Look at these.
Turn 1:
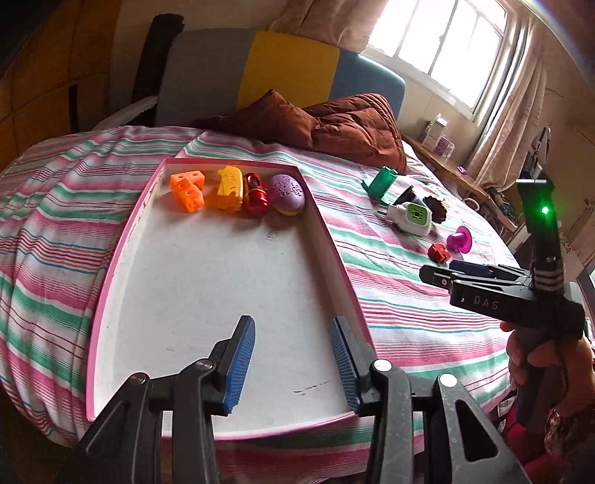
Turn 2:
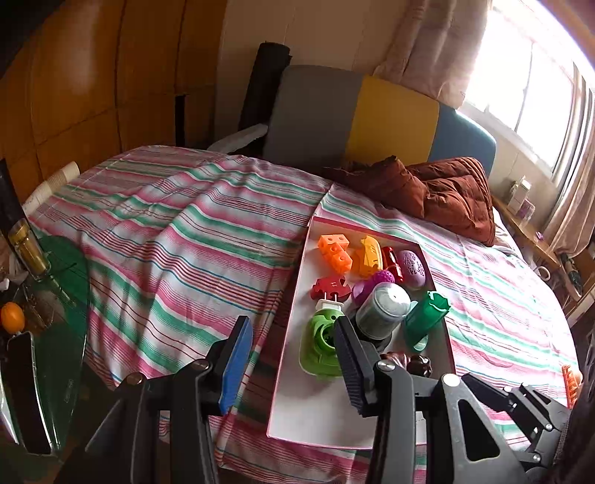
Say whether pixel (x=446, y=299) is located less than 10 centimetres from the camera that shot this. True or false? False
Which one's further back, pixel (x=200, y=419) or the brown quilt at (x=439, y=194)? The brown quilt at (x=439, y=194)
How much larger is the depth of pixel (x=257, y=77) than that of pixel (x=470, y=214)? Roughly 42.3 centimetres
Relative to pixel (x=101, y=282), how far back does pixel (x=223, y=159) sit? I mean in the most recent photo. Roughly 31.2 centimetres
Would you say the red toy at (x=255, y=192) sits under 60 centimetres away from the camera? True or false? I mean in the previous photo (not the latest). True
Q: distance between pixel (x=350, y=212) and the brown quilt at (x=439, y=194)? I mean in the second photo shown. Roughly 29.4 centimetres
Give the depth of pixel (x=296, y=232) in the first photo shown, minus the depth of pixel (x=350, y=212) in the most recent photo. -18.0 centimetres
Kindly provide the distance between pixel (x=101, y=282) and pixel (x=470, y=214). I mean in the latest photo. Roughly 78.9 centimetres
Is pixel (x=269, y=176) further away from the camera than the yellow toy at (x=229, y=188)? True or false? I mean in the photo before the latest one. True
